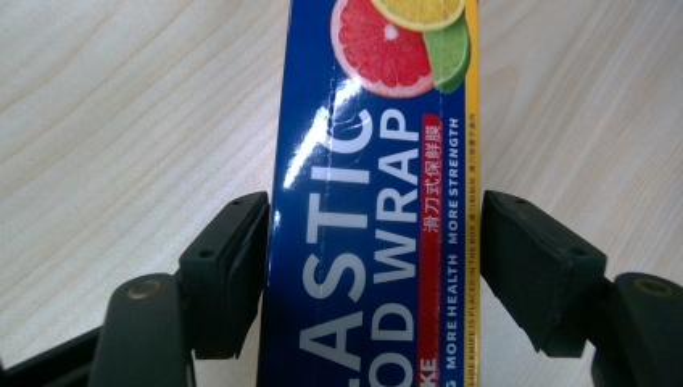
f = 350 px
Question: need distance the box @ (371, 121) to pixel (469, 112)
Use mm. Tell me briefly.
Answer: The distance from the box @ (371, 121) to pixel (469, 112) is 26 millimetres.

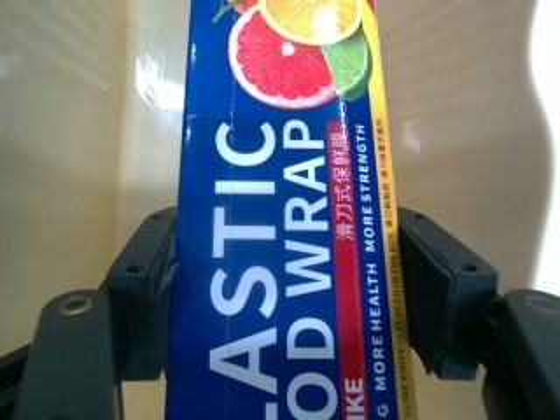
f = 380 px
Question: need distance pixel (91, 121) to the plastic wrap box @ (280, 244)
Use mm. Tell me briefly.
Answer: The distance from pixel (91, 121) to the plastic wrap box @ (280, 244) is 135 millimetres.

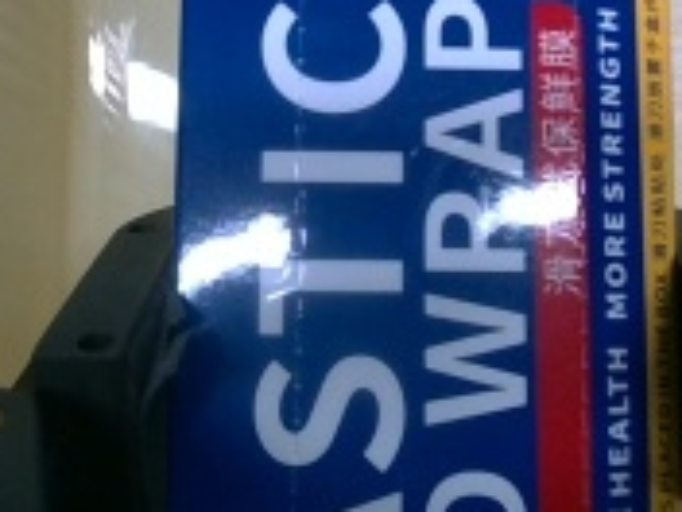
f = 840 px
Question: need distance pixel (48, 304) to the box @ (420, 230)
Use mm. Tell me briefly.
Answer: The distance from pixel (48, 304) to the box @ (420, 230) is 227 millimetres.

